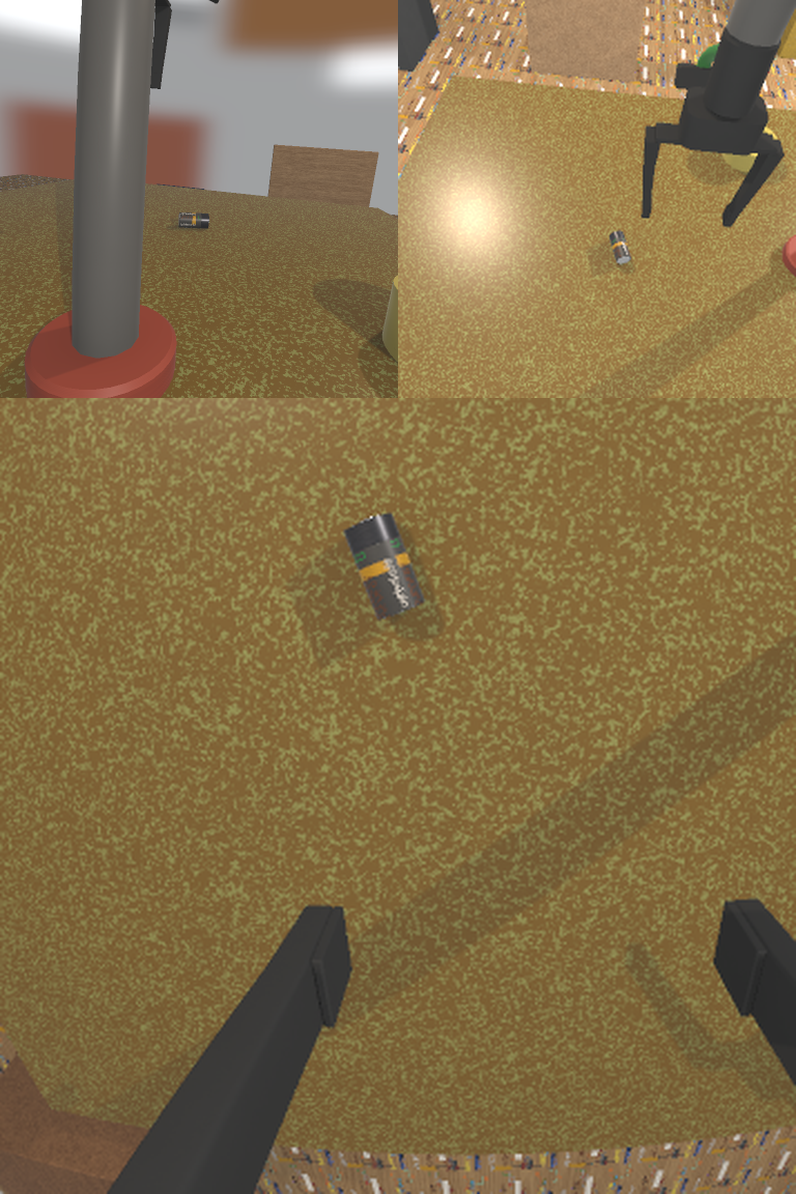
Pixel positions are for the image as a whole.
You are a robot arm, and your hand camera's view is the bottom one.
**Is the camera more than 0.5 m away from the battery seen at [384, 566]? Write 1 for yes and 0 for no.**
0

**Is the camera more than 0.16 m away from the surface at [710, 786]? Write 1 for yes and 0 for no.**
1

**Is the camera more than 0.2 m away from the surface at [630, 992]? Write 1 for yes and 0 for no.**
1

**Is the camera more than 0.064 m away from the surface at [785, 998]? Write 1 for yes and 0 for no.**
1

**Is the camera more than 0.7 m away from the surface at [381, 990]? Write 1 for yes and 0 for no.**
0

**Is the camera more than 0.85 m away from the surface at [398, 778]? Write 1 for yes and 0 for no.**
0

